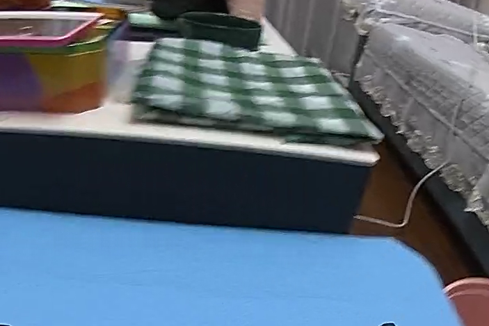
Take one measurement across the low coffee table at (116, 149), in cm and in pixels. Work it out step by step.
Physical size: about 11.7 cm
Endpoints: (111, 216), (120, 104)
Size in pixels = sqrt((120 - 111)^2 + (216 - 104)^2) = 112 px
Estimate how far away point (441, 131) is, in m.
1.028
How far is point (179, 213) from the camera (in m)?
0.437
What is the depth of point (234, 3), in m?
0.826
